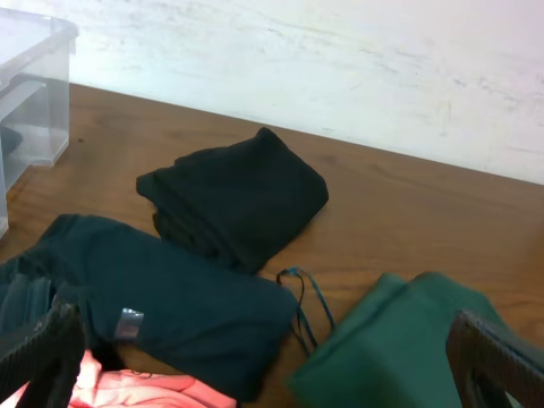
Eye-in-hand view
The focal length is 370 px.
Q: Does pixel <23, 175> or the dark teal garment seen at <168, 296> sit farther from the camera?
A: pixel <23, 175>
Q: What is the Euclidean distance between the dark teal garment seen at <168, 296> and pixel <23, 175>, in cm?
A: 25.9
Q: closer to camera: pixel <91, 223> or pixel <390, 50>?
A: pixel <91, 223>
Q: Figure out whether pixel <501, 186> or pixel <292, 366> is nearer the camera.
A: pixel <292, 366>
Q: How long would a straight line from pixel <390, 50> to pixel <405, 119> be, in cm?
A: 11.6
